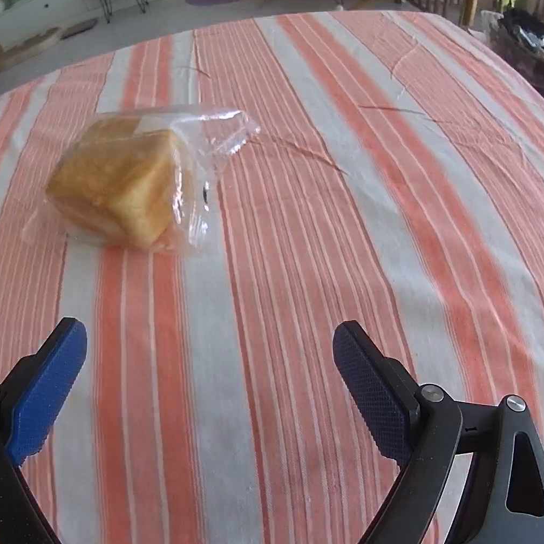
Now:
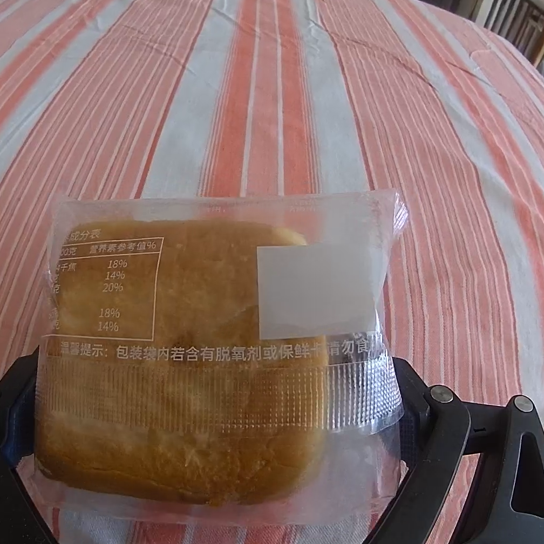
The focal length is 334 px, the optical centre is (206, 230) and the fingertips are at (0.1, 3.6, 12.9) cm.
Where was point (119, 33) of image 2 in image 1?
[9, 213]
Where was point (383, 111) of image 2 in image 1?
[269, 253]
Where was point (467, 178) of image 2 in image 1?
[378, 311]
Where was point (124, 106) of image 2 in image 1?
[24, 324]
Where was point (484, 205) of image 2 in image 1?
[401, 341]
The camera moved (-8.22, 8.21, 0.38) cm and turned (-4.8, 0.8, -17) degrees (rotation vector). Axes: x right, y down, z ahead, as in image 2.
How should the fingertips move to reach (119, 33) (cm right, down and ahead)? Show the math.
In image 1: (9, 213)
Lens distortion: too large to triangulate
Depth by eye ≈ 23.8 cm
Right of the camera ≈ -7.4 cm
Down from the camera ≈ -16.6 cm
Offset = (right, down, depth) - fingertips = (-7.4, -16.6, 23.8) - (0.1, 3.6, 12.9) = (-7.5, -20.2, 10.9) cm
Between the fingers? no
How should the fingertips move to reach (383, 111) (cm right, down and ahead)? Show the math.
In image 1: (269, 253)
Lens distortion: too large to triangulate
Depth by eye ≈ 17.8 cm
Right of the camera ≈ 11.1 cm
Down from the camera ≈ -7.4 cm
Offset = (right, down, depth) - fingertips = (11.1, -7.4, 17.8) - (0.1, 3.6, 12.9) = (11.0, -11.0, 4.9) cm
Between the fingers? no
